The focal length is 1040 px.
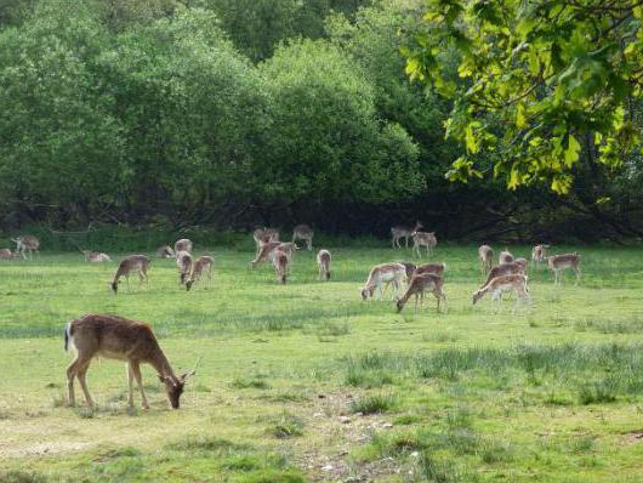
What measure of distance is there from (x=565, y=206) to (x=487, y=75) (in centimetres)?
4664

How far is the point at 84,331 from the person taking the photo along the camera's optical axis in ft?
42.3

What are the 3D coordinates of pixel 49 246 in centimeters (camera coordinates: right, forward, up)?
(-1293, 4989, -27)

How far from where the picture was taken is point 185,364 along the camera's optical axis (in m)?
15.9

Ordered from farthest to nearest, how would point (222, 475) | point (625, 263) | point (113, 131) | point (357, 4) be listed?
point (357, 4), point (113, 131), point (625, 263), point (222, 475)

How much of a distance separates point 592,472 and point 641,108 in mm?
30694

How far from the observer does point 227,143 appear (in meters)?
48.5

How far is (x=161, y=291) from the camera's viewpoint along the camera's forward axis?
29.0m

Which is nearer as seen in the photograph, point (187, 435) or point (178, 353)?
point (187, 435)

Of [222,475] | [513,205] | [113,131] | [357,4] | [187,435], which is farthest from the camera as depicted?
[357,4]

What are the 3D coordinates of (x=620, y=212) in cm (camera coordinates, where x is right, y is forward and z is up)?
(1547, 5362, 148)

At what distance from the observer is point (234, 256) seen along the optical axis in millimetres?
43981

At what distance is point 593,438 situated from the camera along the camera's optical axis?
9875mm

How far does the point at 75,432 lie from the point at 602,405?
5.79 metres

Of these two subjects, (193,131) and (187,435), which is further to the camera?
(193,131)

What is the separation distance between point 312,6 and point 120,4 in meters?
14.5

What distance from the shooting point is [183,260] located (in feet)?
105

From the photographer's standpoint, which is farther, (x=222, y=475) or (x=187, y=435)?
(x=187, y=435)

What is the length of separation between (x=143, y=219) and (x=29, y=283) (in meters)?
24.7

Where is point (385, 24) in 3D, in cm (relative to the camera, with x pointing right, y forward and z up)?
(324, 5318, 1099)

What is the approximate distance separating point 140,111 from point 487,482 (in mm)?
41663

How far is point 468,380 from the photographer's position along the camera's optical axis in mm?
13692

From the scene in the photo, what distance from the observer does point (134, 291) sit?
28.7 metres
